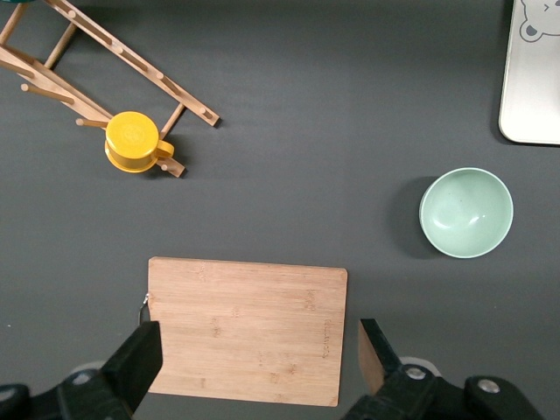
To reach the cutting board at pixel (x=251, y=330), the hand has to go left.
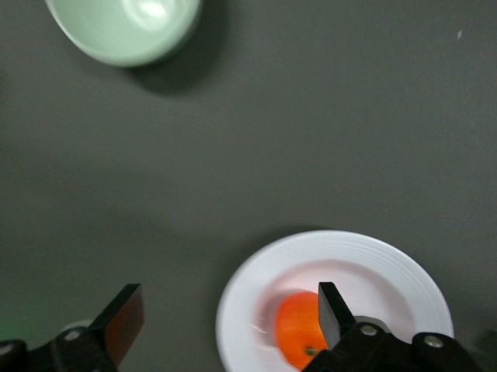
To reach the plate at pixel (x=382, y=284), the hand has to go right.
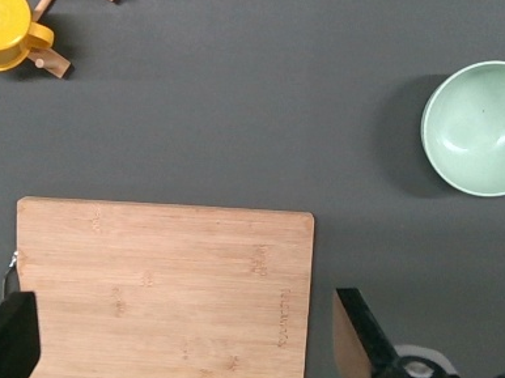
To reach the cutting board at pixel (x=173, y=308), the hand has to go left.
